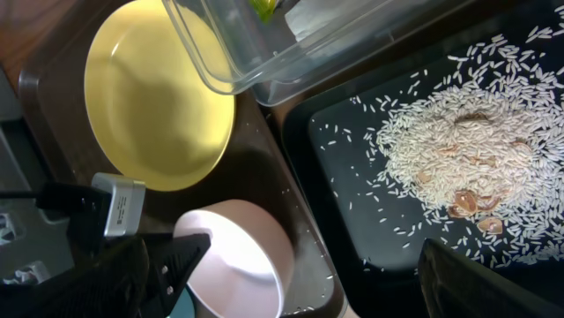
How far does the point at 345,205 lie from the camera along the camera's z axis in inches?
9.95

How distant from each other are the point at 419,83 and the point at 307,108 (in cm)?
8.8

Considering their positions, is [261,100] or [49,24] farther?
[49,24]

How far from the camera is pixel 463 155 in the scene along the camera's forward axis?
0.21 meters

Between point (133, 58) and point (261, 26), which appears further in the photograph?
point (133, 58)

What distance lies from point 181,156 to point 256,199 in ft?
0.30

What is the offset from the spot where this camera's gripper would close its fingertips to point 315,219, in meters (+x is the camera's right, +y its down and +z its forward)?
(0.033, 0.020, 0.162)

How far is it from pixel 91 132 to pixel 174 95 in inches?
5.42

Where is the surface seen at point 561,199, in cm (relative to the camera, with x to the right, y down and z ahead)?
(19.5, 2.9, 19.6)

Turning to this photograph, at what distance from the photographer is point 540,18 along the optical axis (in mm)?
183

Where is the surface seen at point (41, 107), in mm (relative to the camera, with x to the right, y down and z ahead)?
(-311, -66, 370)

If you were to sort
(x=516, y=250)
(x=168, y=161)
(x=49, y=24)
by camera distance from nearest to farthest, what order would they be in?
1. (x=516, y=250)
2. (x=168, y=161)
3. (x=49, y=24)

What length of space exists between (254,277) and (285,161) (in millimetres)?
123

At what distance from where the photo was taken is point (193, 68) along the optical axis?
27.8 cm

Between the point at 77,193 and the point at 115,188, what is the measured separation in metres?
0.04

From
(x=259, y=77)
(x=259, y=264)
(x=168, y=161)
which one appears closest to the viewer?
(x=259, y=77)

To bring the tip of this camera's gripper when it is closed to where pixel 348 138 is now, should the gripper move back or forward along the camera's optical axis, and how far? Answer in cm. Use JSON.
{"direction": "forward", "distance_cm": 14.5}

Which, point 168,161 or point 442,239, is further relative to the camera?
point 168,161

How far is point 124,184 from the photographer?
20.5 centimetres

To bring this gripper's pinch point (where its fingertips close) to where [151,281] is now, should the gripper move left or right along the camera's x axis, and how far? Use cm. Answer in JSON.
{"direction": "left", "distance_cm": 9.4}

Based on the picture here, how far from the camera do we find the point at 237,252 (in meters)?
0.29

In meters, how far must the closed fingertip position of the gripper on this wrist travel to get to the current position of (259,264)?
0.20

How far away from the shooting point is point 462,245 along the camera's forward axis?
225 mm

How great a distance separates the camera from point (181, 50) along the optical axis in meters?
0.28

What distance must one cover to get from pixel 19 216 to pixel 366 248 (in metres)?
0.40

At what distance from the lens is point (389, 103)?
22.4 centimetres

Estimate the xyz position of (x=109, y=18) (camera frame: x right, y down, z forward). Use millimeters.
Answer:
(-167, -137, 279)
